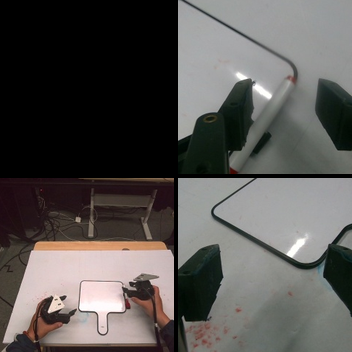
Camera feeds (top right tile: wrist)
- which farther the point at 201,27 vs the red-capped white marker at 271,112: the point at 201,27
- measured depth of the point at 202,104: 13.4 cm
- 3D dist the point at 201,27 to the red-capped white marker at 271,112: 13.2 cm
